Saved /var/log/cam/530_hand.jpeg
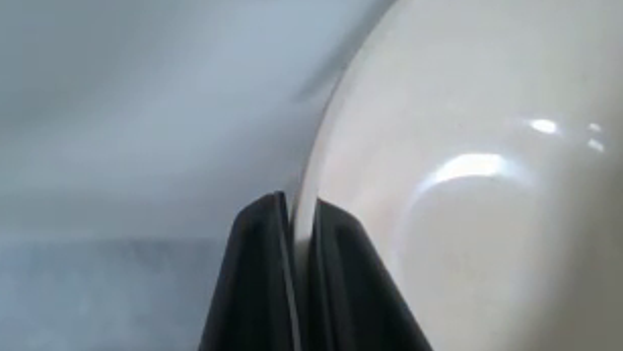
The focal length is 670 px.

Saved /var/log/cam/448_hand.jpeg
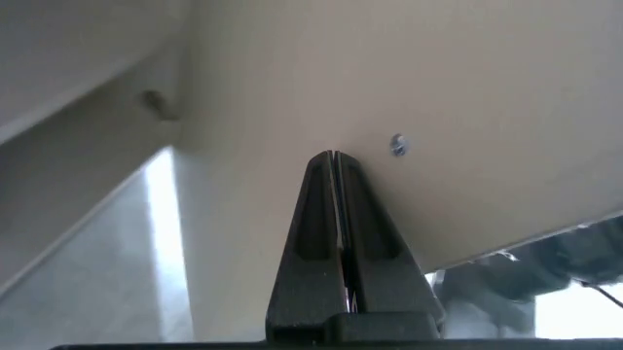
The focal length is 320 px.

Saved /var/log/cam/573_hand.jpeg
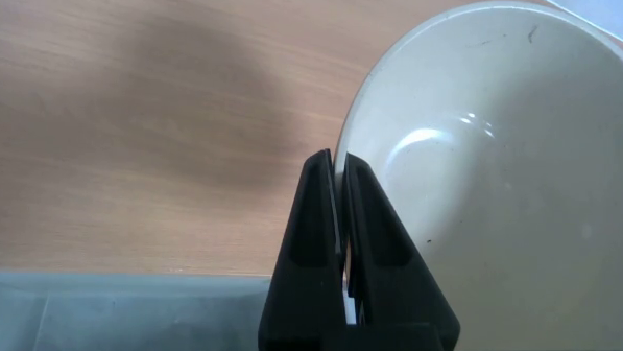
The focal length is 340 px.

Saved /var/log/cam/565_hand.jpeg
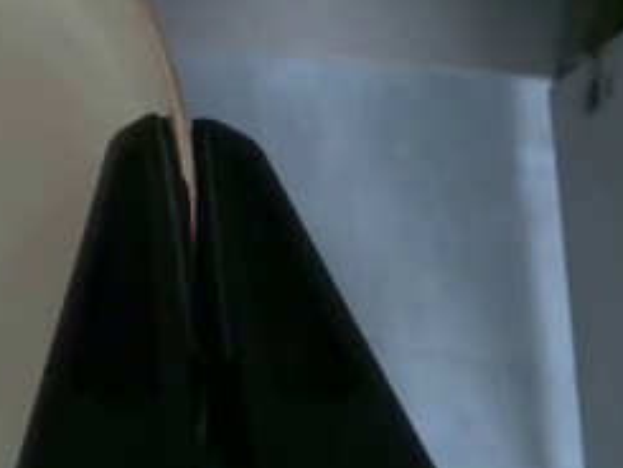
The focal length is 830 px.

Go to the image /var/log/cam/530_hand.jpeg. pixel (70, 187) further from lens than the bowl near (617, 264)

Yes.

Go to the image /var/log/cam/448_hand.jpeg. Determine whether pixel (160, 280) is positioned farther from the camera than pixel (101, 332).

Yes.

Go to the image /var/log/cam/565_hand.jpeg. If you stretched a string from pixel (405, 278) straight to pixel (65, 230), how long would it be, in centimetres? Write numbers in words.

Sixty-four centimetres.

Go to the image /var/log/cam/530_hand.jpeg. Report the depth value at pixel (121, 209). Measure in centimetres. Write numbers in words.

Fifty-eight centimetres.

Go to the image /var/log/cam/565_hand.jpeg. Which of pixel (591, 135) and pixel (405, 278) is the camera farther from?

Pixel (405, 278).

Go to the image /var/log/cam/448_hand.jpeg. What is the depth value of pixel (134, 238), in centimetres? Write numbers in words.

Sixty-two centimetres.

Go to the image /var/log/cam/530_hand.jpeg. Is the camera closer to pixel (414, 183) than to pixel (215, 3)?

Yes.

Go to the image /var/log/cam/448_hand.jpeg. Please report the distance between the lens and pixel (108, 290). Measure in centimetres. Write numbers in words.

Fifty-six centimetres.

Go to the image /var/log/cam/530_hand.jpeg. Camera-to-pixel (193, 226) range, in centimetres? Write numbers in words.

Sixty-seven centimetres.

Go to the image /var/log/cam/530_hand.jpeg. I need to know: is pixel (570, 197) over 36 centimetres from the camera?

No.

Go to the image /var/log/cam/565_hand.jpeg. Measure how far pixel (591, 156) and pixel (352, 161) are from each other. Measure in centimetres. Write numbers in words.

Twenty-six centimetres.

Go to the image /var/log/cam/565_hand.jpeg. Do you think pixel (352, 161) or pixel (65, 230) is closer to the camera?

Pixel (65, 230).

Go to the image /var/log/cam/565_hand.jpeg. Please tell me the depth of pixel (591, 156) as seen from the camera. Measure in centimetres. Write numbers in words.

Fifty-five centimetres.

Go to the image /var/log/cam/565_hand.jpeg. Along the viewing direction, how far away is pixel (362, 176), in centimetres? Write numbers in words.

Seventy-eight centimetres.

